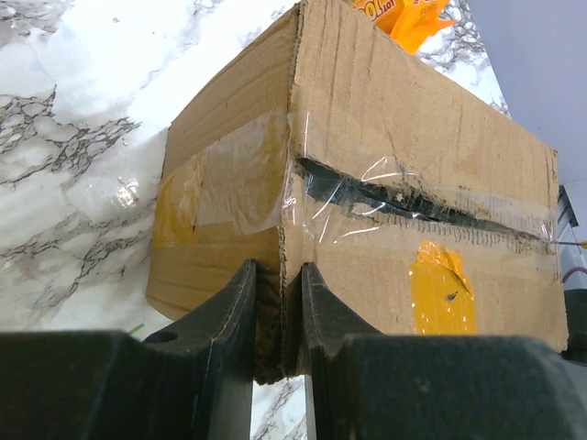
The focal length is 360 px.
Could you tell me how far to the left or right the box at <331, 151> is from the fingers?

My estimate is 21 mm to the right.

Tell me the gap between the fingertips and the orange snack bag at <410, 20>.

It measures 361 mm.

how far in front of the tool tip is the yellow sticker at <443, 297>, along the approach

Approx. 8 mm.

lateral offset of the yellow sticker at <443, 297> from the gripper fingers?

Approximately 82 mm to the right.

